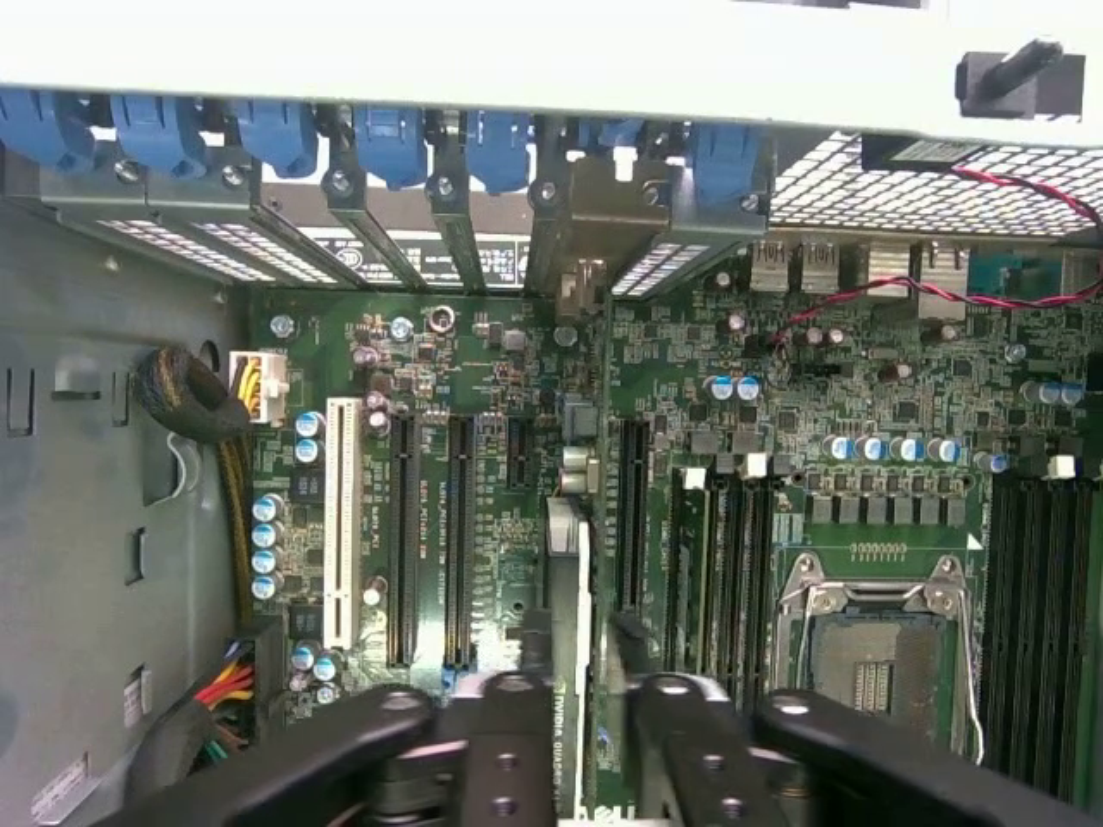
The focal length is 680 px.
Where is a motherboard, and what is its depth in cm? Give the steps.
Pixel: (836, 503)
Edge pixels: (253, 532), (1089, 527)
Size in pixels = √((1089 - 253)² + (532 - 527)²) = 836 px
True size ≈ 30.9 cm
Depth = focal length × true size / size in pixels = 680 × 30.9 / 836 = 25.1 cm
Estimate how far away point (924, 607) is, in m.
0.255
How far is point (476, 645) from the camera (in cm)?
24.7
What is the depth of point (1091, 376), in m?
0.257
